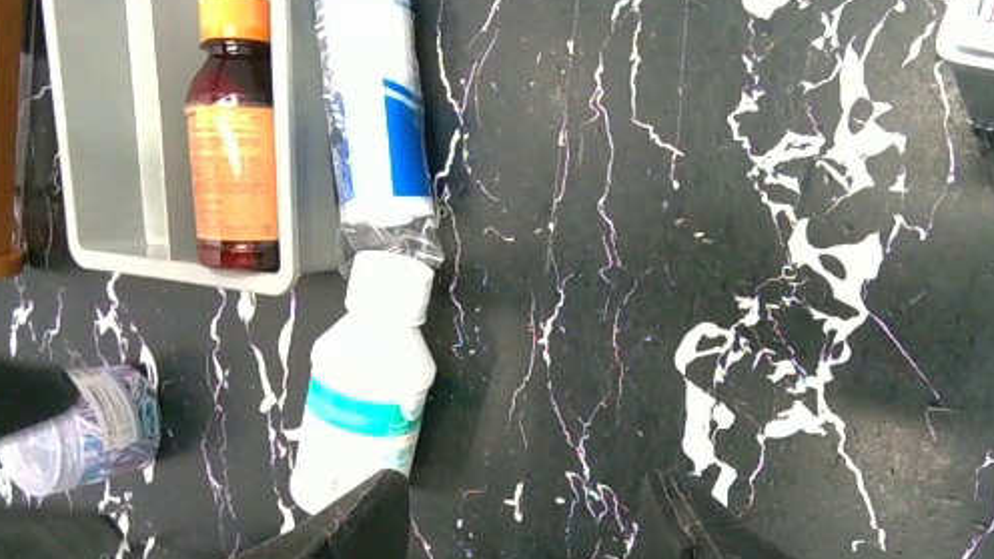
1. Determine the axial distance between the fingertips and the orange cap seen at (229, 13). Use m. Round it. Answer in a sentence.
Ignoring sideways offset, the orange cap seen at (229, 13) is ahead of the fingertips along the gripper's pointing direction by 0.21 m.
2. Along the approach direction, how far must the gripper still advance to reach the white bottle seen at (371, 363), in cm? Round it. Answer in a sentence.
The along-axis distance from the fingertips to the white bottle seen at (371, 363) works out to 11 cm.
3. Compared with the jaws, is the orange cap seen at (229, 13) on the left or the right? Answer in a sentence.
The orange cap seen at (229, 13) lies to the gripper's left.
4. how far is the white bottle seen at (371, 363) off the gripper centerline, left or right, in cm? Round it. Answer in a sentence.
Lining my fingers up with the white bottle seen at (371, 363) takes a sideways move of 6 cm left.
